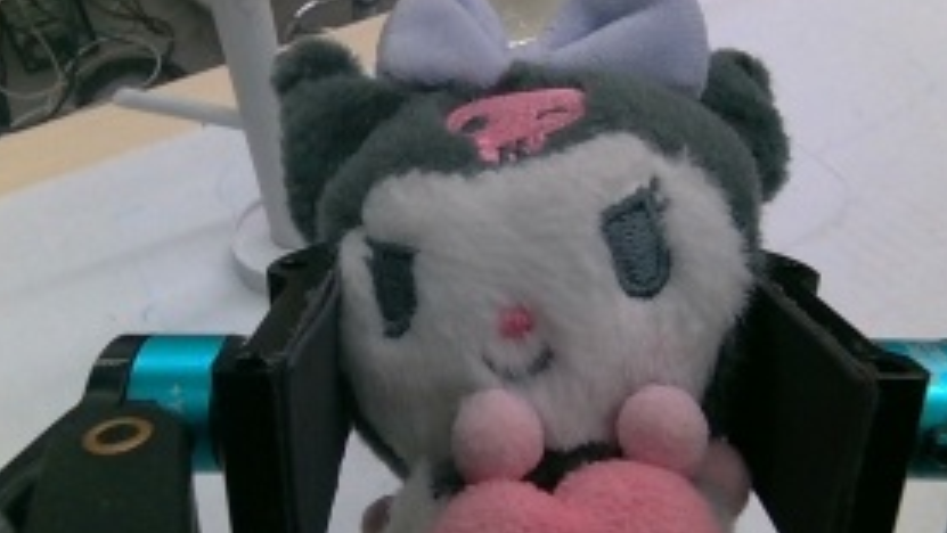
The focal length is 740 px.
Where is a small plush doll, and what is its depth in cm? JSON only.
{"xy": [535, 182], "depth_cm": 8.4}
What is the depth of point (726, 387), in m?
0.088
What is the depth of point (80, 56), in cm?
156.7
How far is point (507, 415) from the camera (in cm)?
7.7
